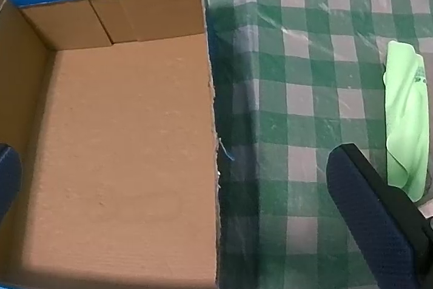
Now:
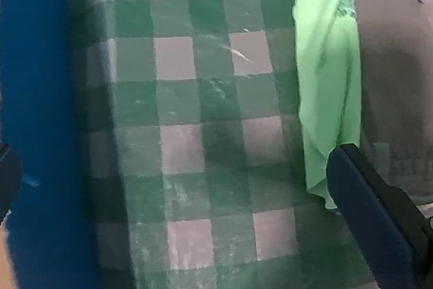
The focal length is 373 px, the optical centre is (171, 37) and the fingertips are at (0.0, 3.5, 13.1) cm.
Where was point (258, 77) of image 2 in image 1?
[355, 121]
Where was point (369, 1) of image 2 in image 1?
out of view
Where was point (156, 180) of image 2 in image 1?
[283, 184]
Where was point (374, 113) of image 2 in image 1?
out of view
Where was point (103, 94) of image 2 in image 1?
[246, 119]
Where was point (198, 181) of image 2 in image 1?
[311, 188]
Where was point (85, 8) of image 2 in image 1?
[232, 54]
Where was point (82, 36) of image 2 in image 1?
[229, 74]
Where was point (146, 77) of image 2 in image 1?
[280, 110]
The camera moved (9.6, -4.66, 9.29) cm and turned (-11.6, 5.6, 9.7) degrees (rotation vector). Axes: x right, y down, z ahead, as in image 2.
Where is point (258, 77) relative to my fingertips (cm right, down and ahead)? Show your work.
Same point in image 1: (355, 121)
Lens distortion: too large to triangulate
Estimated depth: about 27.9 cm
Right of the camera = (x - centre x) * depth / focal length = (258 - 171) * 27.9 / 373 = 6.5 cm
Down from the camera = (y - centre y) * depth / focal length = (77 - 37) * 27.9 / 373 = 3.0 cm
From the fingertips = (right, down, depth) - fingertips = (6.5, 3.0, 27.9) - (0.0, 3.5, 13.1) = (6.5, -0.5, 14.8) cm
Between the fingers? no
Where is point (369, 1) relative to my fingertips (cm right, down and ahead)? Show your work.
Same point in image 1: out of view, so can't triangulate
Estimated depth: about 25.8 cm
Right of the camera: about 15.2 cm
Down from the camera: about -2.8 cm
From the fingertips = (right, down, depth) - fingertips = (15.2, -2.8, 25.8) - (0.0, 3.5, 13.1) = (15.2, -6.3, 12.7) cm
Between the fingers? no
